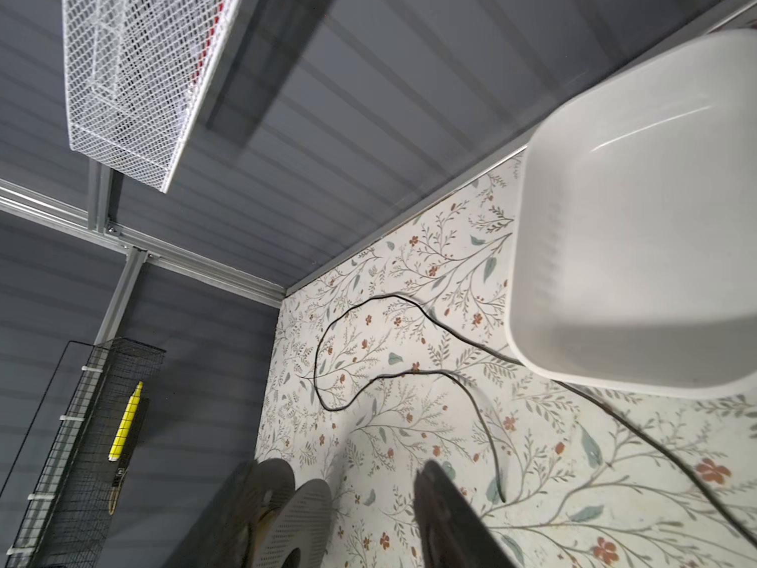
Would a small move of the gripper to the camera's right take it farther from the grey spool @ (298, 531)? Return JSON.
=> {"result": "yes"}
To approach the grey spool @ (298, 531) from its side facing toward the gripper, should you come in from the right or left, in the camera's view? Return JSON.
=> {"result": "right"}
